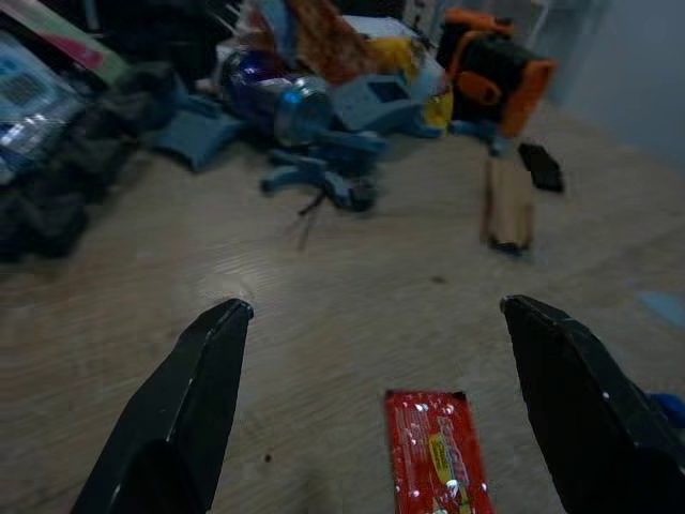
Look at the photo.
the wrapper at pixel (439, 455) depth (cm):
18
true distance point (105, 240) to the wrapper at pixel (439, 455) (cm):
20
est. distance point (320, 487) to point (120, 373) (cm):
10
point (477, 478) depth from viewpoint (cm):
18
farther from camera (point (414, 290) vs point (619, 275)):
point (619, 275)
